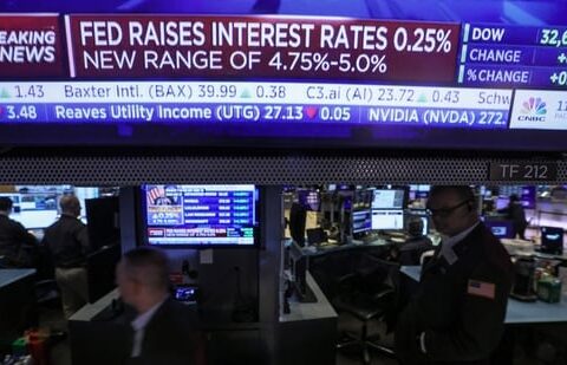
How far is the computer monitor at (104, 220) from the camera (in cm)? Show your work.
Edges: (102, 196), (106, 245)
True span ≈ 37.0 cm
Span in the image = √((106 − 102)² + (245 − 196)²) = 49 px
Focal length ≈ 370 px
Distance from the camera = focal length × true span / span in the image = 370 × 37.0 / 49 = 279.4 cm
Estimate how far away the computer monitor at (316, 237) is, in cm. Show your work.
Edges: (307, 236), (327, 236)
True span ≈ 32.4 cm
Span in the image = 327 − 307 = 20 px
Distance from the camera = focal length × true span / span in the image = 370 × 32.4 / 20 = 599.4 cm
